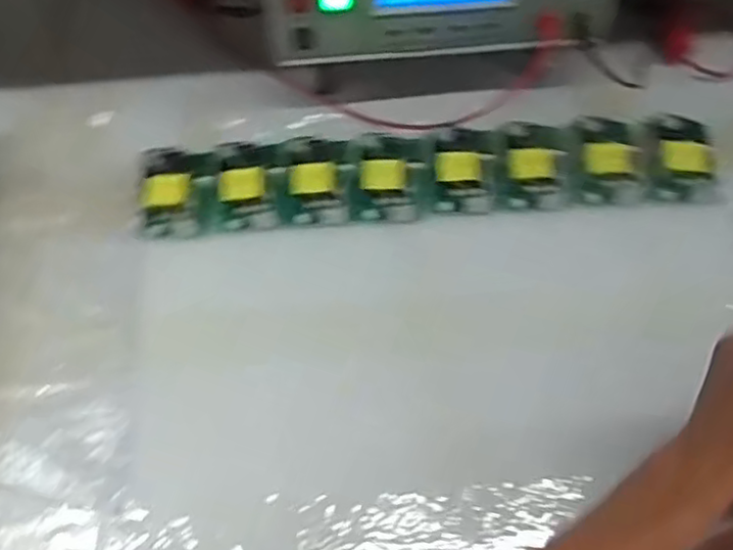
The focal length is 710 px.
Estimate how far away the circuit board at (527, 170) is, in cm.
58.7
